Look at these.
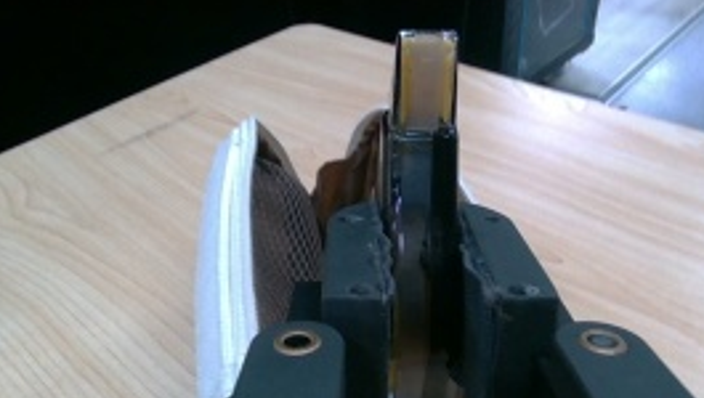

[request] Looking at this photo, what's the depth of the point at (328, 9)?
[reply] 1490 millimeters.
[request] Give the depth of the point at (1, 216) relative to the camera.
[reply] 396 millimeters.
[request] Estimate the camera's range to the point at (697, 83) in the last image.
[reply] 1781 millimeters.
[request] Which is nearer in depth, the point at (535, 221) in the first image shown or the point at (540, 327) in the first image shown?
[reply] The point at (540, 327) in the first image shown.
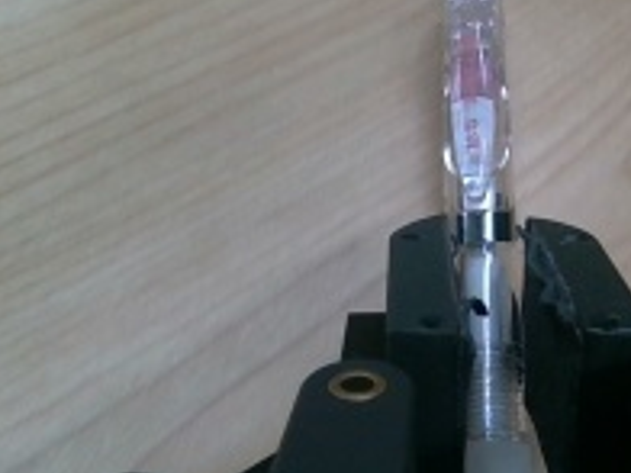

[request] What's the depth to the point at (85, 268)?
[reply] 113 millimeters.
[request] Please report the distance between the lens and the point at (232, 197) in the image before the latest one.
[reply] 201 millimeters.
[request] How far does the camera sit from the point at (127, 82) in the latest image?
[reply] 129 millimeters.
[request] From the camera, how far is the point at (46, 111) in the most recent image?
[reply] 126 millimeters.
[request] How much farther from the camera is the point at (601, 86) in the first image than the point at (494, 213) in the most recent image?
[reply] 1725 millimeters.
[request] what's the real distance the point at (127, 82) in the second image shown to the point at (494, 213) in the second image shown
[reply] 70 millimeters.
